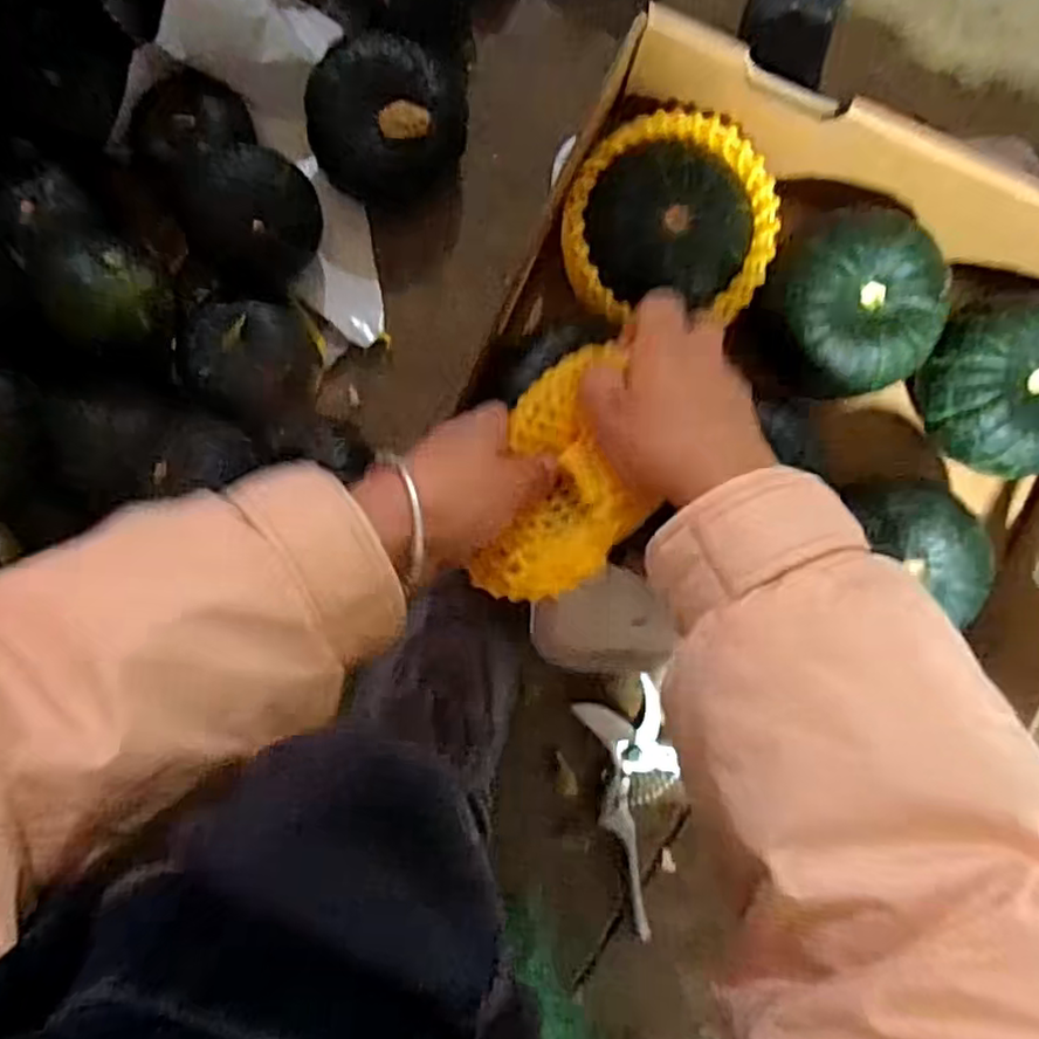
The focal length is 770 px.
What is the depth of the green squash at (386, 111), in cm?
52.1
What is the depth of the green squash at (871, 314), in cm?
42.4
